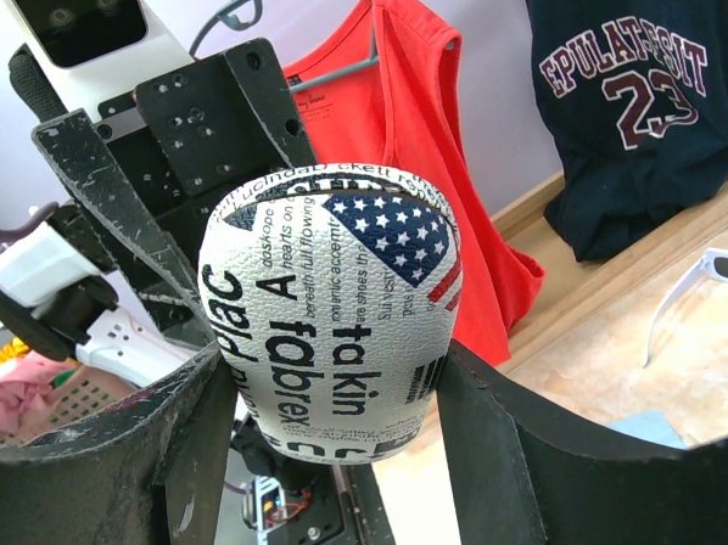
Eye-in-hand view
Of point (605, 357) and point (399, 267), the lower depth value goes to point (399, 267).
Out of point (149, 544) and point (217, 478), closest to the camera is point (149, 544).
Point (511, 145) has a depth from the camera of 79.4 cm.
